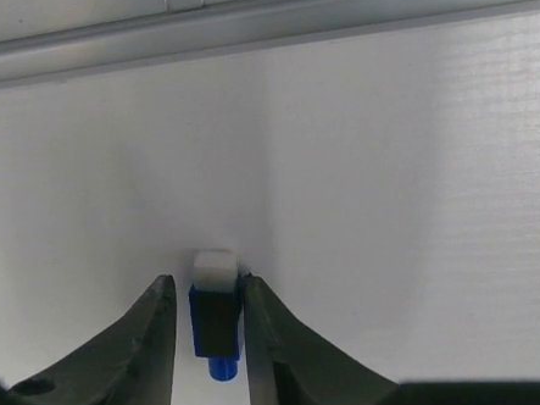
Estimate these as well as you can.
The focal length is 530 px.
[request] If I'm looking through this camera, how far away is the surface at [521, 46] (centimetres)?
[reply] Looks like 11.9 cm.
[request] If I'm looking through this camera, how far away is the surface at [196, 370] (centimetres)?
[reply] Looks like 16.8 cm.
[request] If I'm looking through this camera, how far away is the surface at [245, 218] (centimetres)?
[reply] Looks like 14.3 cm.
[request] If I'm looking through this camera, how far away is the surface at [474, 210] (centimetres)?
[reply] Looks like 13.6 cm.
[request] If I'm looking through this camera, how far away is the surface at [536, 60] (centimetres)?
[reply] Looks like 12.0 cm.
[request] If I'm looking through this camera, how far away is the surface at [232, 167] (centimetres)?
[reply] Looks like 13.7 cm.
